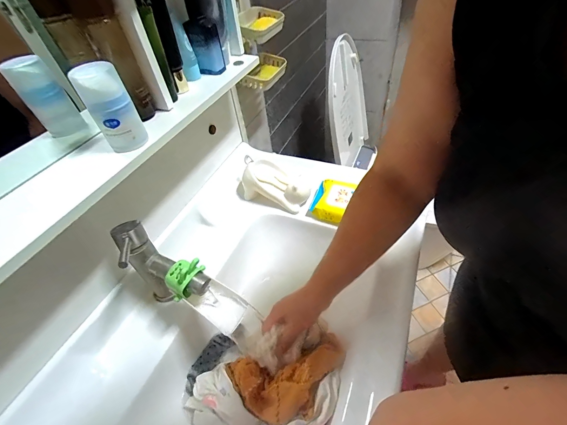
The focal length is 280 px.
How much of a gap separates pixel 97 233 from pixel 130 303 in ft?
0.45

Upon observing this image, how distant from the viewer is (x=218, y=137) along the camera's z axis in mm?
641

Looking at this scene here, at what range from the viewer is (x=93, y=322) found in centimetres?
44.2

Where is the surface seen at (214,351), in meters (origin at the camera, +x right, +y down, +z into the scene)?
(-0.129, 0.262, 0.528)

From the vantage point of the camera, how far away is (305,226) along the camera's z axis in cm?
65.7

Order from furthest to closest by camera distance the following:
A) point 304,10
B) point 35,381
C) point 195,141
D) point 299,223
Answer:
point 304,10, point 299,223, point 195,141, point 35,381

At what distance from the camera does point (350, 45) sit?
995 mm

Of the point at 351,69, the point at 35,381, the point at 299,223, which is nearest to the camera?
the point at 35,381

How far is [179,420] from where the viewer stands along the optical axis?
457 millimetres

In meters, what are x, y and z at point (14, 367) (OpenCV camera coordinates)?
(-0.352, 0.203, 0.370)

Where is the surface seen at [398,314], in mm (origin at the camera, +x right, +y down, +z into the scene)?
(182, 161, 441)

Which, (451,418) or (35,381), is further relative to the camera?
(35,381)

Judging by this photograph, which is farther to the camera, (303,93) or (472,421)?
(303,93)

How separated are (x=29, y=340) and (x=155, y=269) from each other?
0.598 feet

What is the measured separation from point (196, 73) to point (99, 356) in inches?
19.33

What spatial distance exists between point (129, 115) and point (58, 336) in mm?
336

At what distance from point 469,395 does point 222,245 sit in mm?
460

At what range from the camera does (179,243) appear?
0.56m

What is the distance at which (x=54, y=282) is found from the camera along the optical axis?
402 millimetres

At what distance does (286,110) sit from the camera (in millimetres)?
981

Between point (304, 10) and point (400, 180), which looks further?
point (304, 10)

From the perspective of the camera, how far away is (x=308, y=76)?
3.622ft

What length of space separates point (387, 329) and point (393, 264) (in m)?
0.11
